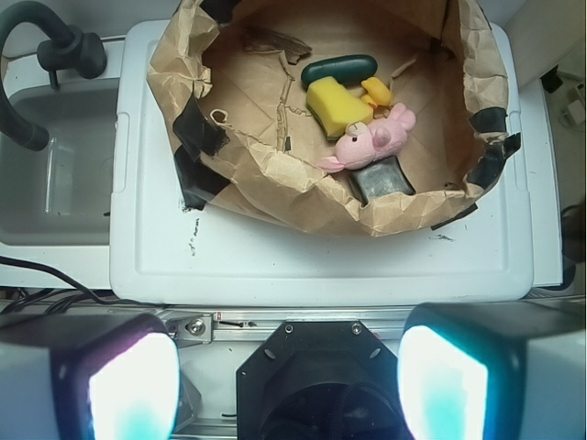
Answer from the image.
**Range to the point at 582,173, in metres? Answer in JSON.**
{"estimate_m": 0.278}

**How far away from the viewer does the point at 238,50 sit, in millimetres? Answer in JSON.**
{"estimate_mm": 299}

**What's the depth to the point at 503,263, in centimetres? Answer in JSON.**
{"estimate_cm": 27.7}

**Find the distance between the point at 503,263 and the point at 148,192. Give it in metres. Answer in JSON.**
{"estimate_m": 0.357}

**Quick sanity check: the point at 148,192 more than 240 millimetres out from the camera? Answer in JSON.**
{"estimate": true}

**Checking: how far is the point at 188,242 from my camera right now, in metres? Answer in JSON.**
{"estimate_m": 0.299}

